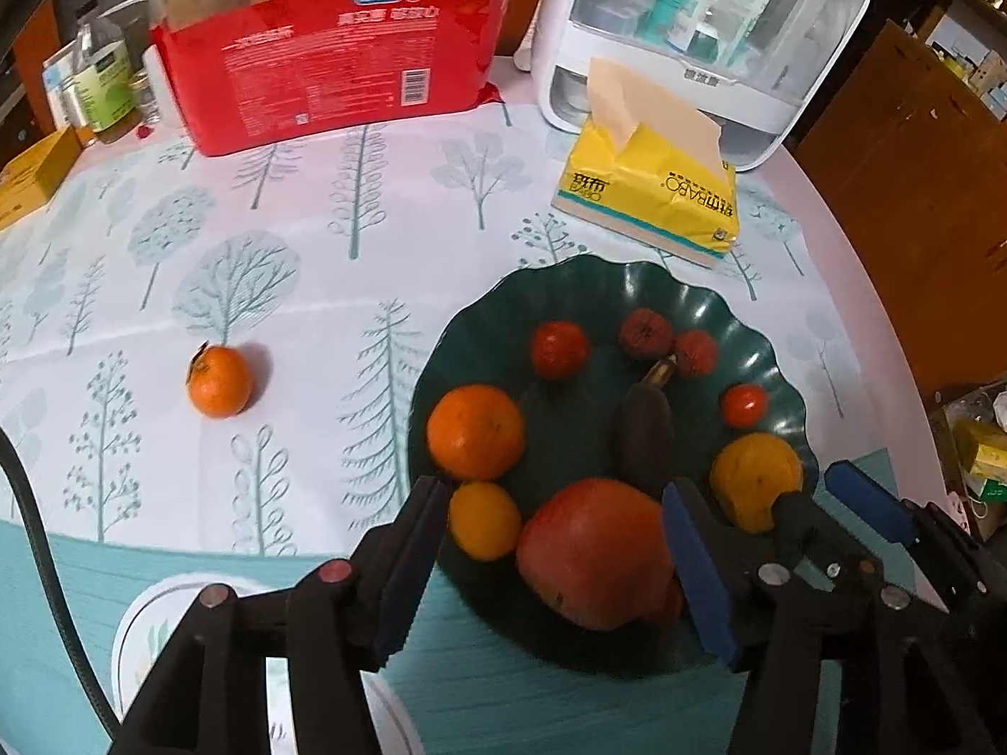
sensor-to-red tomato at (561, 347) distance:
22.7 cm
the red tomato at (561, 347) width, estimated:
3.0 cm
the dark green plate at (482, 344) observed depth:
23.3 cm
